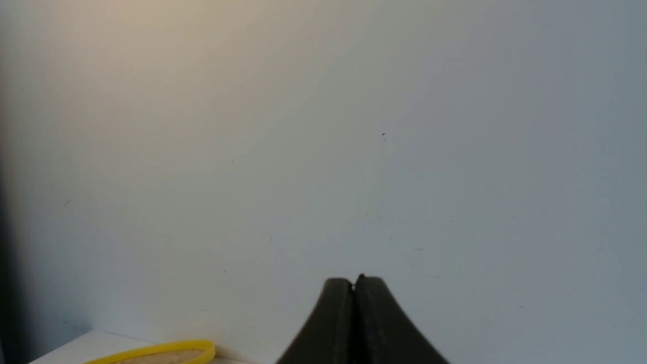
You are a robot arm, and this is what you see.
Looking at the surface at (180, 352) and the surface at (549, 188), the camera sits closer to the surface at (549, 188).
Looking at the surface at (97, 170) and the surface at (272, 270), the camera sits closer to the surface at (272, 270).
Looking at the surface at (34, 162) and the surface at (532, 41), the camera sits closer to the surface at (532, 41).
